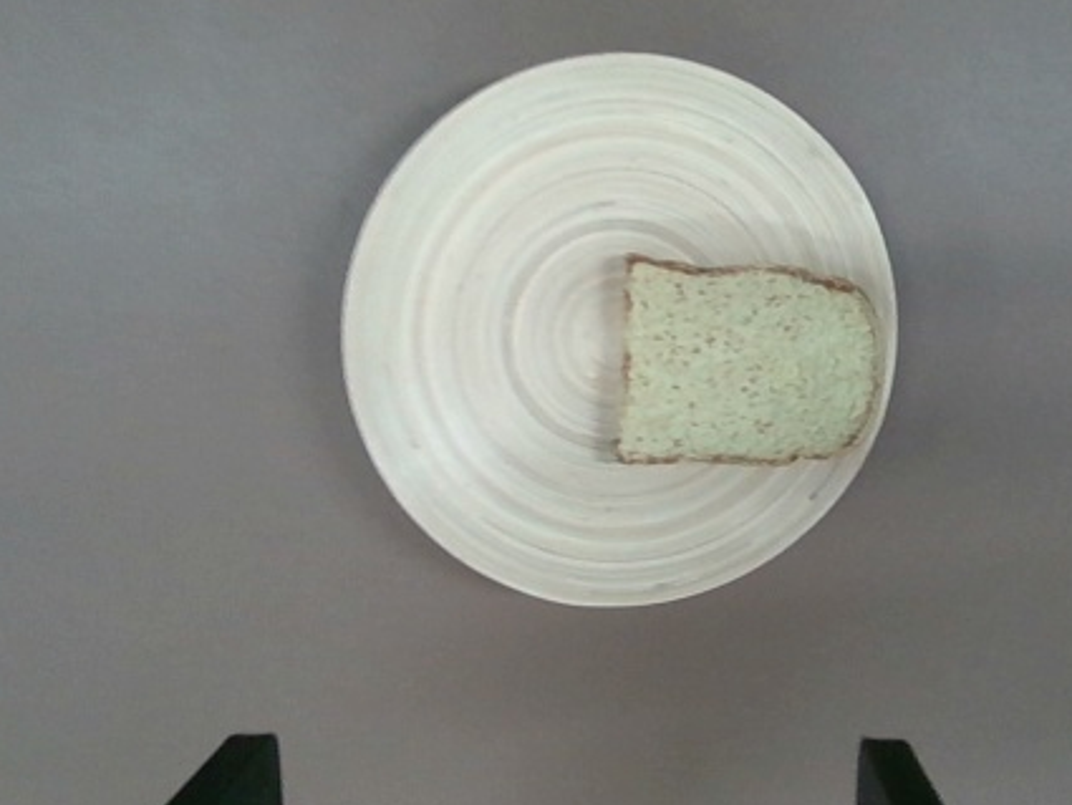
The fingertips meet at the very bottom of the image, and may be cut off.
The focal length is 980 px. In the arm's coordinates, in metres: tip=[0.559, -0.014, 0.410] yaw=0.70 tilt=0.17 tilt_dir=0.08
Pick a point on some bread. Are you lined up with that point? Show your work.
Bread: pixel (755, 359)
Going straight down, the gripper lands at: (516, 410)
Gap right in the image ≈ 0.132 m
Gap up in the image ≈ 0.028 m
Image right, in the arm's axes = (cos(yaw), sin(yaw)) = (cos(0.70), sin(0.70)) = (0.765, 0.644)
Image up, in the arm's axes = (-sin(yaw), cos(yaw)) = (-0.644, 0.765)
Move = gap right × image right + gap up × image up = 0.132 × (0.765, 0.644) + 0.028 × (-0.644, 0.765) = (0.083, 0.106) m
Target = tip + move = (0.559, -0.014) + (0.083, 0.106) = (0.642, 0.092) m
Distance to move = √(0.083² + 0.106²) = 0.135 m
Lined up (within 0.02 m)? 0.135 ≥ 0.02, so no
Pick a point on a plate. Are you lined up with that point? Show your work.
Plate: pixel (586, 162)
Going straight down, the gripper lands at: (516, 410)
Gap right in the image ≈ 0.043 m
Gap up in the image ≈ 0.135 m
Image right, in the arm's axes = (cos(yaw), sin(yaw)) = (cos(0.70), sin(0.70)) = (0.765, 0.644)
Image up, in the arm's axes = (-sin(yaw), cos(yaw)) = (-0.644, 0.765)
Move = gap right × image right + gap up × image up = 0.043 × (0.765, 0.644) + 0.135 × (-0.644, 0.765) = (-0.054, 0.131) m
Target = tip + move = (0.559, -0.014) + (-0.054, 0.131) = (0.505, 0.117) m
Distance to move = √((-0.054)² + 0.131²) = 0.142 m
Lined up (within 0.02 m)? 0.142 ≥ 0.02, so no
